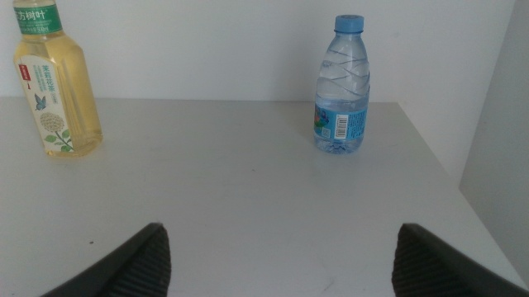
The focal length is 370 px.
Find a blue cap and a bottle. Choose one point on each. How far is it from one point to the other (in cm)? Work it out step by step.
Blue cap: at (348, 24), depth ≈ 41.4 cm
Bottle: at (50, 65), depth ≈ 41.2 cm
Difference across the image ≈ 33.0 cm
Depth difference = 41.4 - 41.2 = 0.2 cm
Straight-line distance = √(difference across the image² + depth difference²) = √(33.0² + 0.2²) = 33.0 cm
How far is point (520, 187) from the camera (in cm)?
55.3
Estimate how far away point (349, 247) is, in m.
0.342
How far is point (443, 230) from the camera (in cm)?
36.1
